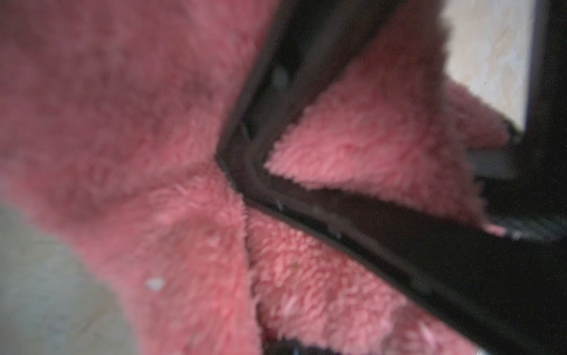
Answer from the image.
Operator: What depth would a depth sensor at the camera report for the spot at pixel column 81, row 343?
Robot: 68 millimeters
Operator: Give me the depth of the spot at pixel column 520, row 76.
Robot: 160 millimeters
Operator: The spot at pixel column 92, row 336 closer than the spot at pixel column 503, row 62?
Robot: yes
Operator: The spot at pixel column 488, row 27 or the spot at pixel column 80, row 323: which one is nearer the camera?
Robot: the spot at pixel column 80, row 323
